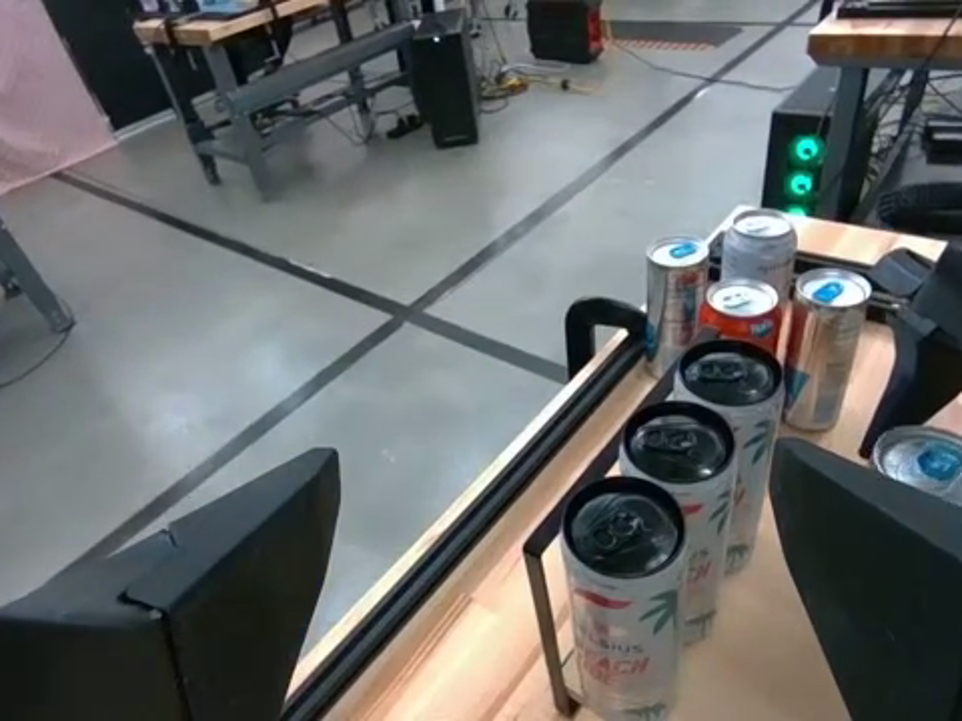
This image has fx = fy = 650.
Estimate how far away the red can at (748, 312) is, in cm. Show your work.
Actual size ≈ 5.9 cm
Endpoints: (707, 302), (781, 320)
Size in the image = √((781 − 707)² + (320 − 302)²) = 76 px
Depth = focal length × actual size ÷ size in the image = 650 × 5.9 ÷ 76 = 50.5 cm
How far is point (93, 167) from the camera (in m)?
4.158
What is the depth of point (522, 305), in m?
2.304
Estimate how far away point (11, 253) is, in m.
2.469
